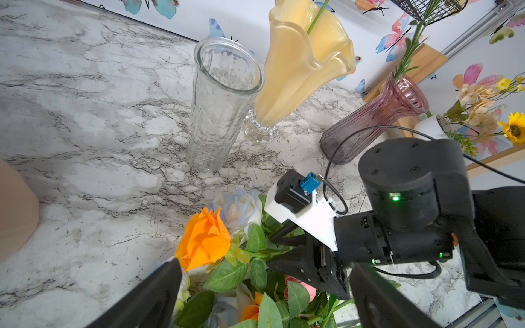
Assuming identical actual sizes, which would cover more pixels: the pink rose near (x=312, y=292) or the purple vase near (x=402, y=100)?
=> the pink rose
In a nearest-first ordering of the purple vase near (x=402, y=100) and the orange rose near (x=203, y=246) by distance from the camera, would placing the orange rose near (x=203, y=246) second be wrong or correct?
=> wrong
If the camera photo were rotated 180 degrees, which side of the pink rose near (x=312, y=292) would the orange rose near (x=203, y=246) appear on: right or left?
=> right
Suppose the purple vase near (x=402, y=100) gets flicked horizontally so it crosses the whole picture before leaving. Does it go left or right?
=> left
If a line-scan sensor read this frame column by column starting from the right edge, which would it capture first, the orange rose near (x=203, y=246) or the yellow vase near (x=307, y=60)?
=> the yellow vase
